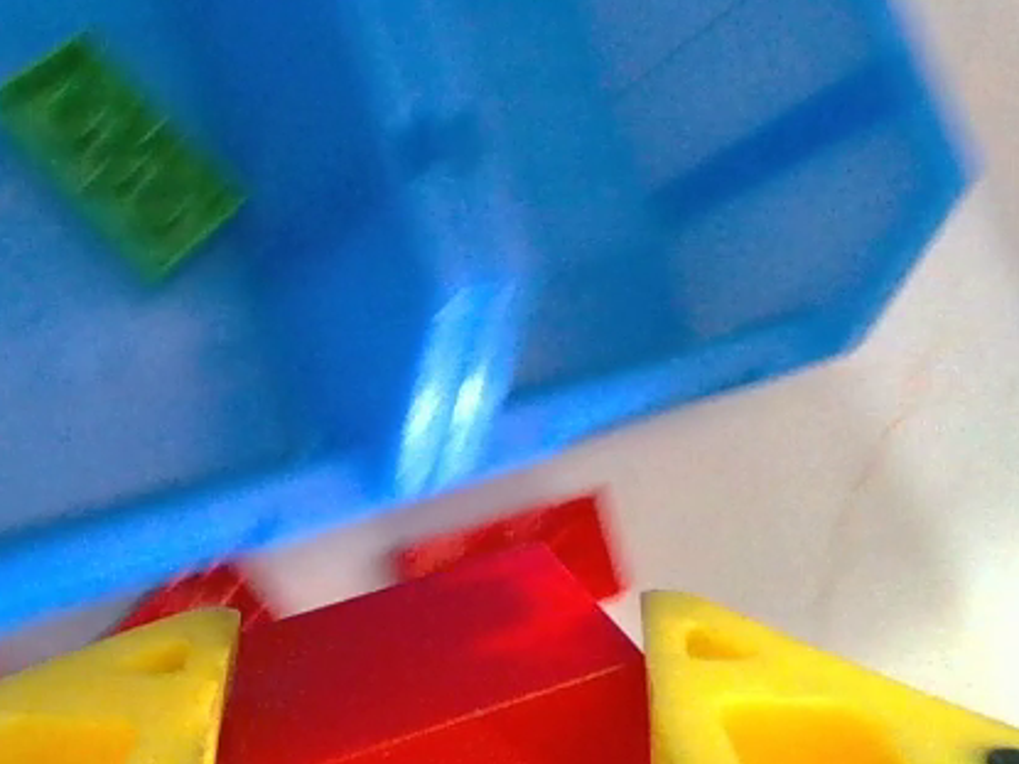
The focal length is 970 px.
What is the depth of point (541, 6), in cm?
35.3
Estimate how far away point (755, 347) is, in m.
0.281
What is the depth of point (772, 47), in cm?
28.9
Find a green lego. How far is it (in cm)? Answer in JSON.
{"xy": [116, 155], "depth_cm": 25.8}
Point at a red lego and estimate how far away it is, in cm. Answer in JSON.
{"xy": [433, 752], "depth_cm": 7.6}
